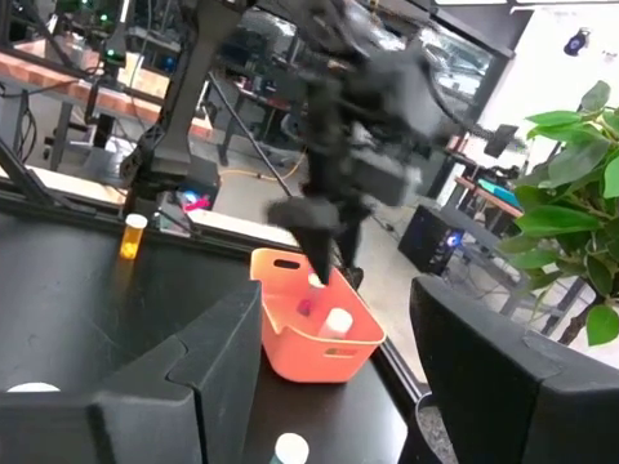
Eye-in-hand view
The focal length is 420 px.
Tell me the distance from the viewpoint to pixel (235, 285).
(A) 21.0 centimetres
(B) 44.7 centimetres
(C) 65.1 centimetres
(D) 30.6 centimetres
(C) 65.1 centimetres
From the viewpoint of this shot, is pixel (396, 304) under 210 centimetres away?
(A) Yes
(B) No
(B) No
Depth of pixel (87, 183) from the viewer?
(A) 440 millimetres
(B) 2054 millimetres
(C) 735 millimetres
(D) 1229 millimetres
(C) 735 millimetres
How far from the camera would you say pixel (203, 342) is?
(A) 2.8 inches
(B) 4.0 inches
(A) 2.8 inches
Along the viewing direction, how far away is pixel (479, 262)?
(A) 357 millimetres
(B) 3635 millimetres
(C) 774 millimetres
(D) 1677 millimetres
(B) 3635 millimetres
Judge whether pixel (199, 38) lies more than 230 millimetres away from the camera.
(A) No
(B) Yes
(B) Yes
